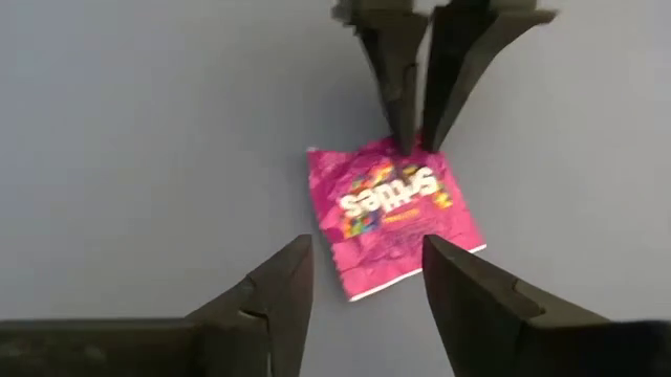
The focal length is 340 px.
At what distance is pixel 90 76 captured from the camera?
159 mm

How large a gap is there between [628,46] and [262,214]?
1.038 ft

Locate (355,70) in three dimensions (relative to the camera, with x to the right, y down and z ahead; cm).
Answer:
(1.0, -6.9, 19.7)

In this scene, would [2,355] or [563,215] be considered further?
[563,215]

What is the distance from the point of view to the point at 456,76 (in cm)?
15.5

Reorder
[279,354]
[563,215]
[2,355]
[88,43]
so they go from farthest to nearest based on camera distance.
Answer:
[563,215]
[88,43]
[279,354]
[2,355]

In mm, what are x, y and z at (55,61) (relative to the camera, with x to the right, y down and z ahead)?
(-133, -61, 158)

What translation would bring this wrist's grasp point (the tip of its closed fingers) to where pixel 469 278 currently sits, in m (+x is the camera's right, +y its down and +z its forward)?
(0.019, 0.001, -0.033)

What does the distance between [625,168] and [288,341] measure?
0.828ft

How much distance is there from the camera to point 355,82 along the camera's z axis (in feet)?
0.64

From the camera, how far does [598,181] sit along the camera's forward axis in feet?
0.69

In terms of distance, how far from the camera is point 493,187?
190mm

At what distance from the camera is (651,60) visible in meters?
0.27

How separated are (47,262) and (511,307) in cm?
15.9

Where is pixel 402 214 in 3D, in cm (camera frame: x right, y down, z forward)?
(3.1, 1.2, 16.6)

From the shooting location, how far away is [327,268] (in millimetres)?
153

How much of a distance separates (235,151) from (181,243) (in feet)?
0.16

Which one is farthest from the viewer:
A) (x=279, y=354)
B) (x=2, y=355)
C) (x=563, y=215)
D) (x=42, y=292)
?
(x=563, y=215)

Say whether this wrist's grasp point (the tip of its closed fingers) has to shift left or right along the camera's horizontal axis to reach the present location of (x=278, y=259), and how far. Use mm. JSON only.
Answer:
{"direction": "left", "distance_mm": 26}

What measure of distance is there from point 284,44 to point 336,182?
0.09 metres

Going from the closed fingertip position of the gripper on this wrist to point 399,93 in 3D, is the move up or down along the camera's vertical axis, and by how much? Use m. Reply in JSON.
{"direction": "up", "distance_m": 0.063}

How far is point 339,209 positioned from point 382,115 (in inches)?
2.49

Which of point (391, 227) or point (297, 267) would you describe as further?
point (391, 227)

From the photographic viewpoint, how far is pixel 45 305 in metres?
0.12

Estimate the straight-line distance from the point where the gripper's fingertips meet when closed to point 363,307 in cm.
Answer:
5.4

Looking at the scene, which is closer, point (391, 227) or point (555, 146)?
point (391, 227)

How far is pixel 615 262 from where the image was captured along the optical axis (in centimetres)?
19.3
